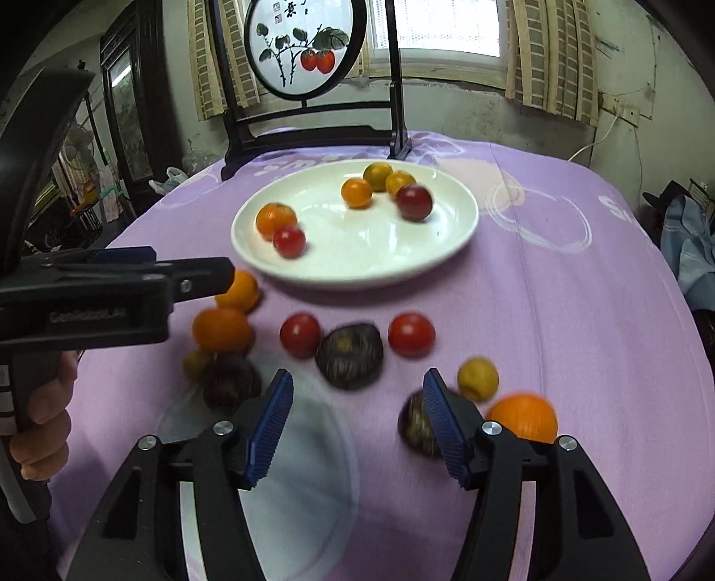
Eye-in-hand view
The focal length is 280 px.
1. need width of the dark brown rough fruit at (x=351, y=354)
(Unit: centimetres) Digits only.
4.2
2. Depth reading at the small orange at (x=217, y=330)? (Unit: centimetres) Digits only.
16.9
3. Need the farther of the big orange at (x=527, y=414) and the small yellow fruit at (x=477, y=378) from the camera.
small yellow fruit
